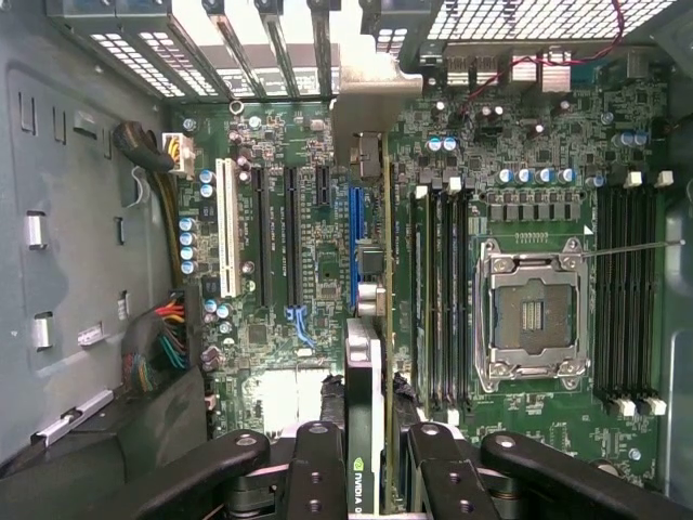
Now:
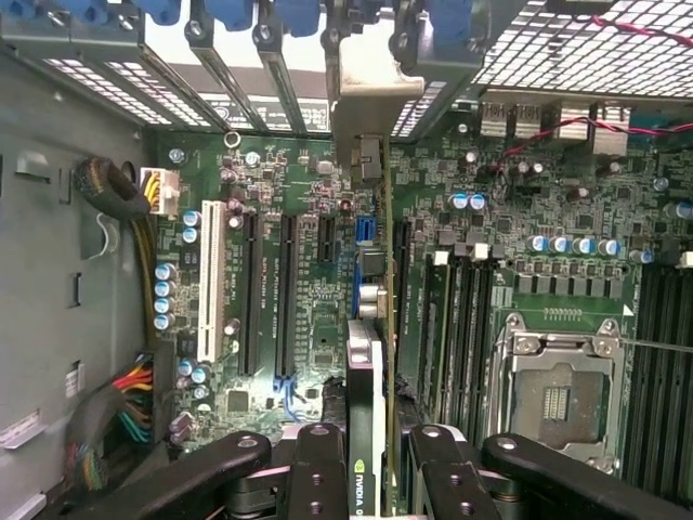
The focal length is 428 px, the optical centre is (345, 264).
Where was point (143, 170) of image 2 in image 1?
[164, 135]
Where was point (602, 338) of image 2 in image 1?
[567, 254]
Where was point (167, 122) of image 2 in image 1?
[181, 94]
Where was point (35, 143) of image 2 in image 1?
[85, 105]
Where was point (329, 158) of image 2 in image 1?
[320, 117]
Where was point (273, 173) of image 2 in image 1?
[273, 134]
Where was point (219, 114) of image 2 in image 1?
[225, 83]
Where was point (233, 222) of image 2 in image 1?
[243, 176]
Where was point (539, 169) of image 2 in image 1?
[500, 111]
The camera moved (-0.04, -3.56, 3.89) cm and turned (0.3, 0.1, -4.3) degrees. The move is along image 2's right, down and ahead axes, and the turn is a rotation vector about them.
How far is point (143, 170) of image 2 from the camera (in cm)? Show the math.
Same point in image 1: (164, 135)
Lens distortion: small
Without the rotation = (164, 135) rotated by (-0.3, -0.1, 4.3) degrees = (174, 124)
Parallax in y = 124 - 170 = -46 px
Pixels from centre = 124 - 264 = -140 px
Depth = (focal length * move down - pixels from centre * move ahead) / parallax = (428 * (-3.56) - (-140) * 3.89) / (-46) = (-1523.68 - (-544.6)) / (-46) = -979.08 / (-46) = 21.3 cm
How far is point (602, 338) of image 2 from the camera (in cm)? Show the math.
Same point in image 1: (567, 254)
Lens distortion: small
Without the rotation = (567, 254) rotated by (-0.3, -0.1, 4.3) degrees = (566, 273)
Parallax in y = 273 - 338 = -65 px
Pixels from centre = 273 - 264 = 9 px
Depth = (focal length * move down - pixels from centre * move ahead) / parallax = (428 * (-3.56) - 9 * 3.89) / (-65) = (-1523.68 - 35.01) / (-65) = -1558.69 / (-65) = 24.0 cm
